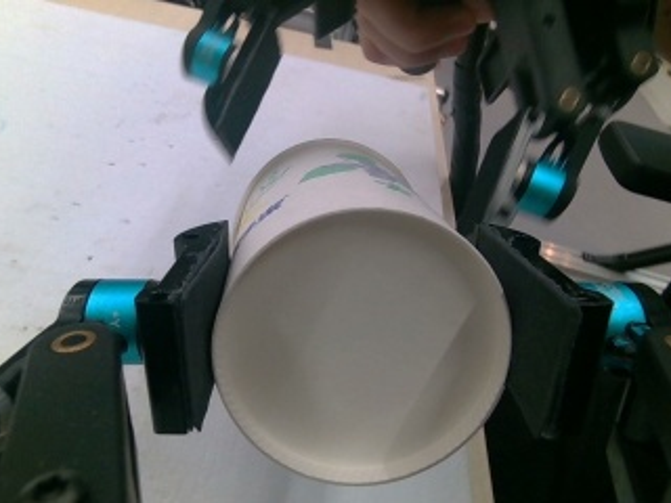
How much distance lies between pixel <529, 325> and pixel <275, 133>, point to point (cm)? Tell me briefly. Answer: Estimated: 29.5 cm.
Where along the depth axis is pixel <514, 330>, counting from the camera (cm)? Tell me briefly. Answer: Roughly 9.2 cm.
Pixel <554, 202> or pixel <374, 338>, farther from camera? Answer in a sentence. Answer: It would be pixel <554, 202>.
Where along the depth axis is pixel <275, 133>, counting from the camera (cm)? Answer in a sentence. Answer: Pixel <275, 133> sits about 35.0 cm away.
